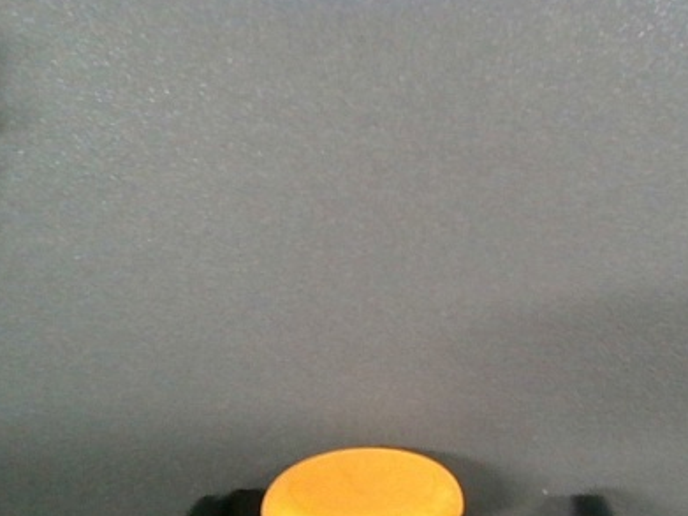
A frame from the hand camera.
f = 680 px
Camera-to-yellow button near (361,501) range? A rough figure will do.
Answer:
5 inches
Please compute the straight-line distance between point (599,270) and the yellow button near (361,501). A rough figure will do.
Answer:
3 inches
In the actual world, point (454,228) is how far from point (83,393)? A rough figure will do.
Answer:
4 inches
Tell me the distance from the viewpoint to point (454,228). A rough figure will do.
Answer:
6 inches
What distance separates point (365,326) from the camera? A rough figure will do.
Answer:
6 inches
